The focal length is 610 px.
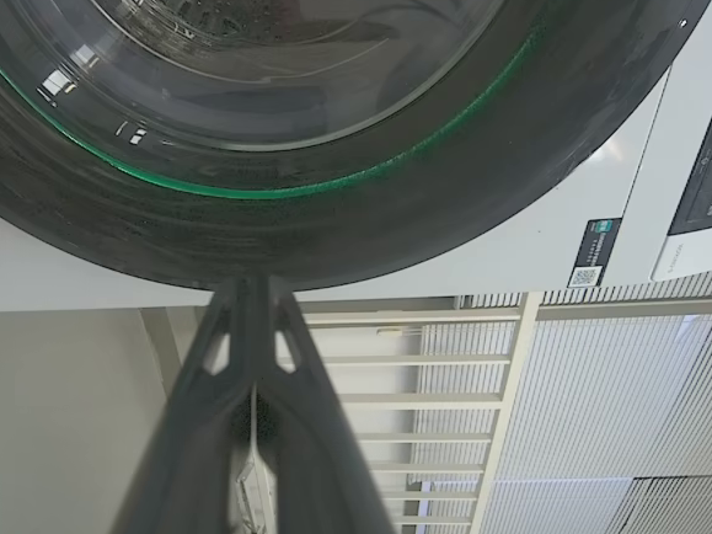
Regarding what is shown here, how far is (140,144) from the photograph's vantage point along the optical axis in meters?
0.371

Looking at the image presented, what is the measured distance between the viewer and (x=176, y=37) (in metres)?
0.365

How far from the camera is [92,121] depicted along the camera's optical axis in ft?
1.163

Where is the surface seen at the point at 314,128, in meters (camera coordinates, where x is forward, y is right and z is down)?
(0.389, -0.027, -0.090)

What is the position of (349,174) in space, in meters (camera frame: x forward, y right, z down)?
(0.391, -0.005, -0.060)

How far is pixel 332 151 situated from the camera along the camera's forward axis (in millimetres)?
391

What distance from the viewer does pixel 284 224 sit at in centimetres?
38.8

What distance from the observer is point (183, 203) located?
1.245 feet

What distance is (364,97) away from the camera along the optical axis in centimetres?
38.1

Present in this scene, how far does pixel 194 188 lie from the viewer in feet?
1.255

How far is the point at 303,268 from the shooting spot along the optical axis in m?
0.397
